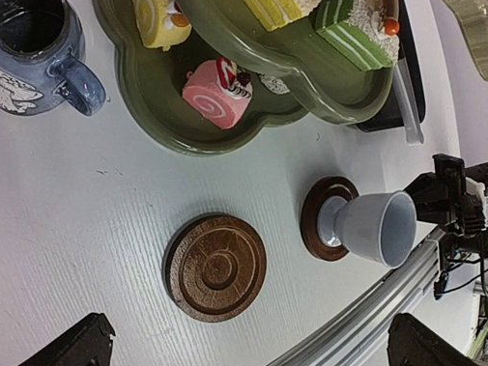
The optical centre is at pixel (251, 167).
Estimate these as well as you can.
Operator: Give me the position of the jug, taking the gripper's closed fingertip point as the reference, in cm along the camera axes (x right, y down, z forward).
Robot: -14.6, -10.7, 7.5
